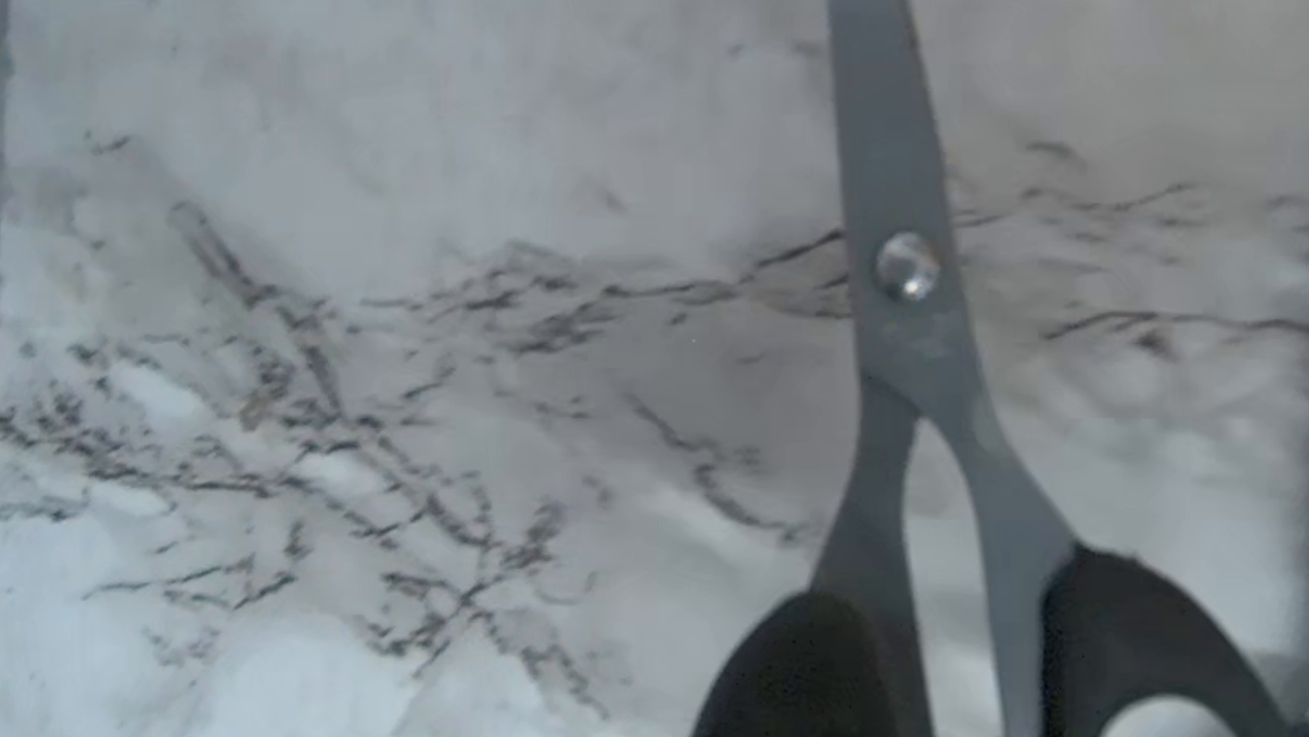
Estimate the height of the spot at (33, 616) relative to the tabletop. Its height is 0.0 centimeters.
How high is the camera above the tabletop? It's 14.0 centimeters up.
